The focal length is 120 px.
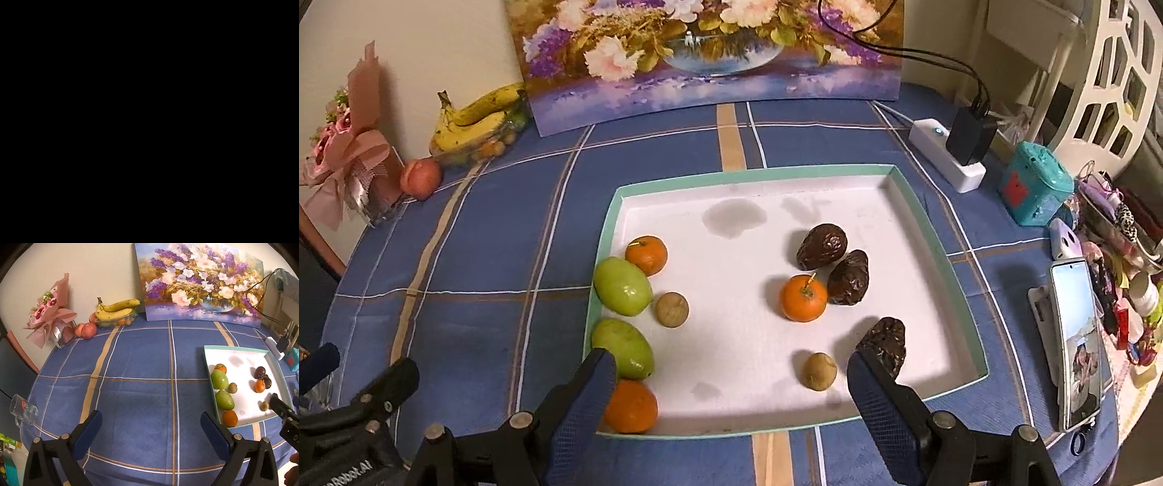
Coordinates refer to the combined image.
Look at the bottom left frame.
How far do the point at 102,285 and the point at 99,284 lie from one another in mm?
22

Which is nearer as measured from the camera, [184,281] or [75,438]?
[75,438]

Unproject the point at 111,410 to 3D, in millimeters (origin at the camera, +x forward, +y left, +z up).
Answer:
(254, 89, -107)

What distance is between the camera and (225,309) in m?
0.394

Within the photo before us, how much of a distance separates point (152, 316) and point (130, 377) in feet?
0.965

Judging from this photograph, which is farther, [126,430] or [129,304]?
[129,304]

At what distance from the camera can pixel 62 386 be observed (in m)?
0.320

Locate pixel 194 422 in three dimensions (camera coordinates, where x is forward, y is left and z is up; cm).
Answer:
(21.2, -9.4, -11.8)

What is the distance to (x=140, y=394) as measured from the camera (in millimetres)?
272

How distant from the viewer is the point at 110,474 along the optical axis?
15.3 cm

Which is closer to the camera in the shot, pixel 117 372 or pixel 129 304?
pixel 117 372

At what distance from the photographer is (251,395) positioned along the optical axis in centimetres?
21.6

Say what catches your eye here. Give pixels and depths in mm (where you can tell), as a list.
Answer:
- tray [206, 356]
- fruit dish [115, 323]: 486 mm
- pink bouquet [50, 317]
- glass mug [25, 410]

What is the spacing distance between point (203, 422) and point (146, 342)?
32.6 cm

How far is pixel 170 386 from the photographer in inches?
10.88

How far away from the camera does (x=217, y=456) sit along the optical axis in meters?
0.151

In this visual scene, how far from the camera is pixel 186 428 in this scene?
8.14 inches

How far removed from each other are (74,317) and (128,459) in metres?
0.494
